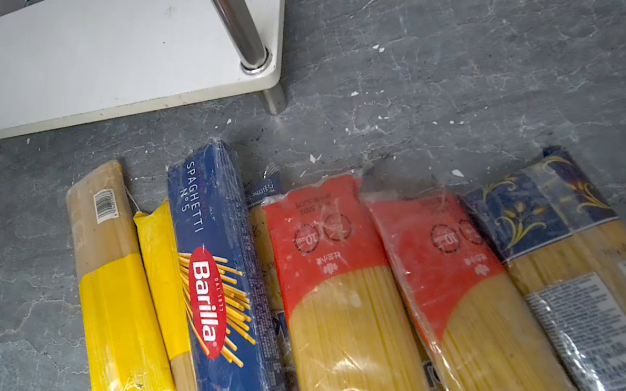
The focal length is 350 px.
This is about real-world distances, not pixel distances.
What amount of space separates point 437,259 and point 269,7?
0.873 feet

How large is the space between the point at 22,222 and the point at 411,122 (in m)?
0.49

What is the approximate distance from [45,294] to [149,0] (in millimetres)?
352

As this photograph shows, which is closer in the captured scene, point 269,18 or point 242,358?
point 242,358

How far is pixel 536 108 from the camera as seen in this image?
34.4 centimetres

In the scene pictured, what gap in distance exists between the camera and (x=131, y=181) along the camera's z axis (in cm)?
39.9

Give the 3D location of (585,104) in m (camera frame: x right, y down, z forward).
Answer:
(0.209, -0.065, 0.338)

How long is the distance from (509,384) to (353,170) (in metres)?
0.19

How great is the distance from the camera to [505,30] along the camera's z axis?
0.38 metres

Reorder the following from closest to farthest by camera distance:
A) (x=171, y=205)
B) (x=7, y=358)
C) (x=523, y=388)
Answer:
1. (x=523, y=388)
2. (x=171, y=205)
3. (x=7, y=358)

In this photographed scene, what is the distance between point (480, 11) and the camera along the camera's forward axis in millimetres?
389

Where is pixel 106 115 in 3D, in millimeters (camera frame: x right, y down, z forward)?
(-233, -85, 368)

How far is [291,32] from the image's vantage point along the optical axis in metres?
0.43

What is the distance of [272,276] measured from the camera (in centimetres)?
29.4

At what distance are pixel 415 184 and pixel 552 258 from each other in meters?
0.11

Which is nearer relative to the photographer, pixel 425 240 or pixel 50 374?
pixel 425 240

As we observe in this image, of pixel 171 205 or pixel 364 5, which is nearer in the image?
pixel 171 205

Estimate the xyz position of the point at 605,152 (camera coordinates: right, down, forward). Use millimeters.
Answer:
(214, -28, 321)

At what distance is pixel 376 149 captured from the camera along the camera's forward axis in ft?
1.17

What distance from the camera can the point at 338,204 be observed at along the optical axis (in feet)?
0.91

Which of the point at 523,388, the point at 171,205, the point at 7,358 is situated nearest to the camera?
the point at 523,388

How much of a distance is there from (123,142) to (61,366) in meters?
0.26

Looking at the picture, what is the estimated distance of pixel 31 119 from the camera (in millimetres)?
381
